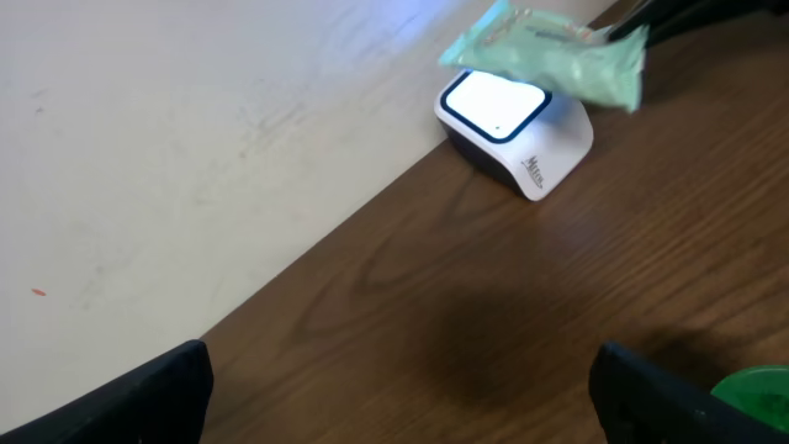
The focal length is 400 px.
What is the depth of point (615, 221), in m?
0.322
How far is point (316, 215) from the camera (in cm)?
46.9
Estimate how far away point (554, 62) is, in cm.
24.7
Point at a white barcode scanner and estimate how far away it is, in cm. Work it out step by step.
Pixel: (519, 127)
Edge pixels: (450, 84), (575, 164)
Size in pixels = √((575 − 450)² + (164 − 84)²) = 148 px
Real size ≈ 13.7 cm
Depth = focal length × real size / size in pixels = 400 × 13.7 / 148 = 37.0 cm
